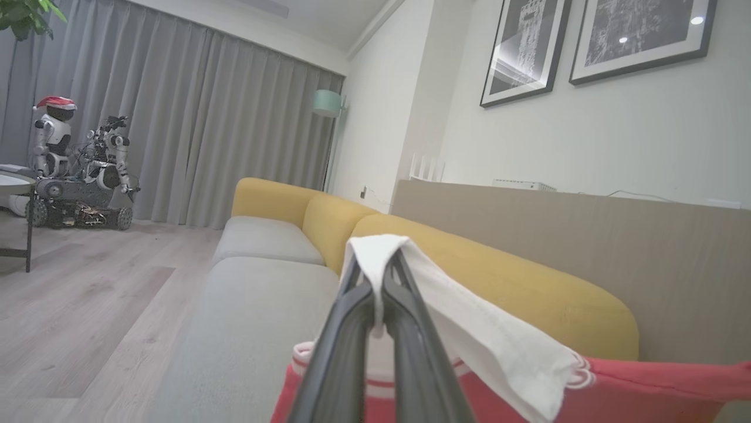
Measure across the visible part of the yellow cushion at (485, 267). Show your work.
Actual size: about 96.7 cm
Endpoints: (385, 215), (637, 345)
Size in the image = sqrt((637 - 385)^2 + (345 - 215)^2) = 284 px
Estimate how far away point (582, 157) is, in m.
1.051
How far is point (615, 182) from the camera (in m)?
0.933
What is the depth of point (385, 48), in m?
2.341
